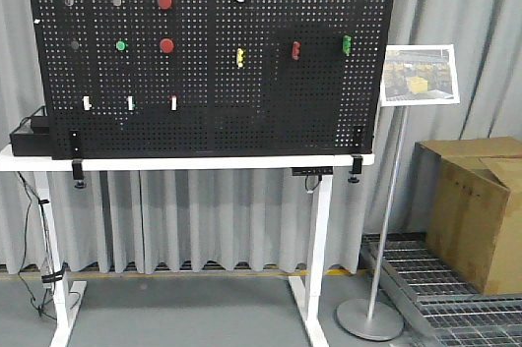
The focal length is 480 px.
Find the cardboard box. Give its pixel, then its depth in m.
(466, 196), 1.982 m
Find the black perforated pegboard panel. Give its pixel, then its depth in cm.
(137, 77), 138.2 cm
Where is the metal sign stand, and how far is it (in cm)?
(412, 75), 167.2 cm
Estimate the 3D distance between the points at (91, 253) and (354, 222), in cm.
129.6
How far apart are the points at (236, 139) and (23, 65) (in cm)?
116.5
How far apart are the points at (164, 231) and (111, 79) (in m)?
1.125
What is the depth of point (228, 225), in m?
2.315
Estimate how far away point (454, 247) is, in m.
2.082
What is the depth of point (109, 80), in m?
1.378
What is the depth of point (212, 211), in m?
2.350
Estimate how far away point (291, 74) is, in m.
1.398
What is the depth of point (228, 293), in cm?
233.8
